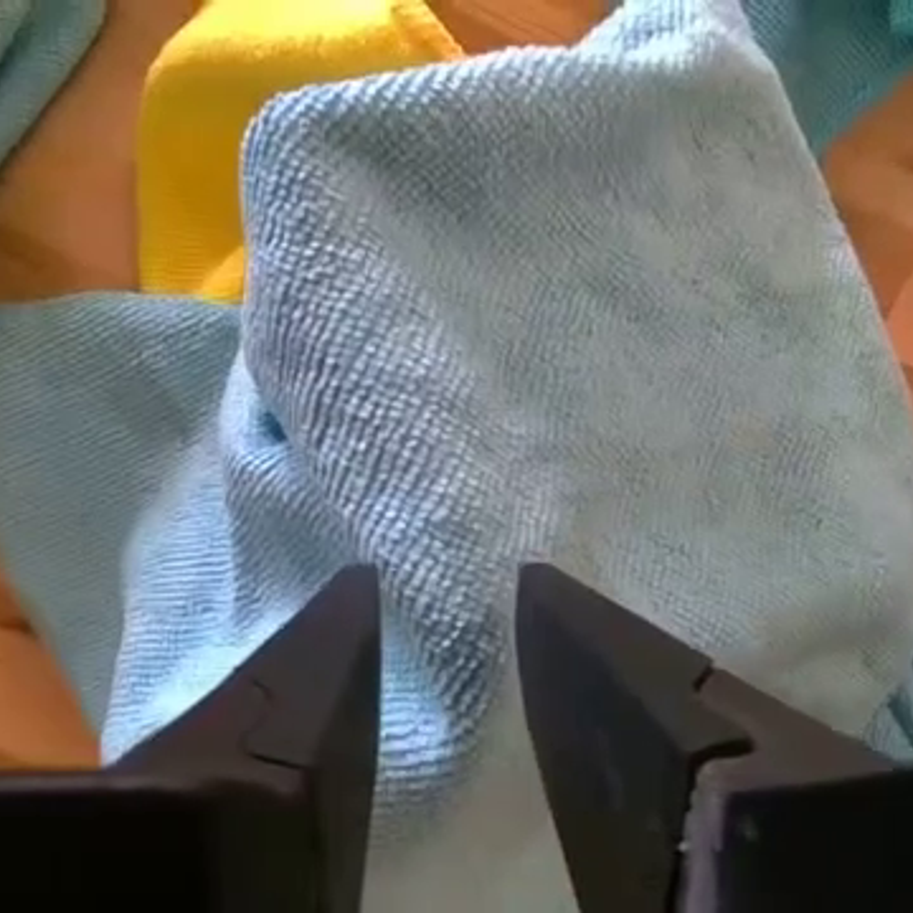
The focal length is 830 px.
Figure out if the end effector must move up or down in its own image frame to point at the teal microfiber towel at column 549, row 366.
Up.

With 1.6 cm more along my pointing direction, would I still be short of the teal microfiber towel at column 549, row 366? (Y/N)
Y.

From the fingertips, how far forward (along the gripper axis) is the yellow microfiber towel at column 254, row 49?
~12.4 cm.

What left-right and up-down translation of the end effector aligns it with the yellow microfiber towel at column 254, row 49, leaving depth alone?
Left: 4.2 cm / up: 7.8 cm.

Where is the teal microfiber towel at column 549, row 366 left-right relative to the gripper fingers, and how far?
Right: 1.7 cm.

